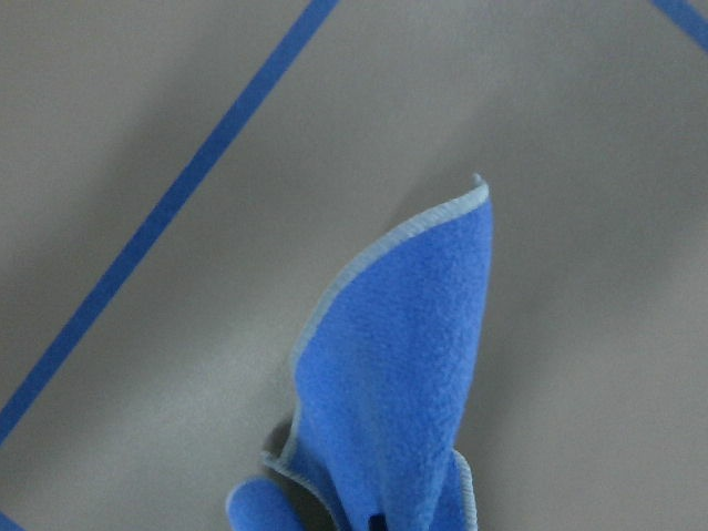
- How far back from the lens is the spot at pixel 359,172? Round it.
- That's 24 cm.
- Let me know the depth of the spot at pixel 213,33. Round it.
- The depth is 24 cm.
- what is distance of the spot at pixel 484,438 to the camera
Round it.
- I'd estimate 26 cm.
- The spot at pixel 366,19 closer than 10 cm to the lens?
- No
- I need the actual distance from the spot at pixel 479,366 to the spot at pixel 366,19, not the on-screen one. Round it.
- My estimate is 17 cm.
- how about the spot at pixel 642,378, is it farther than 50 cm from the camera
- No
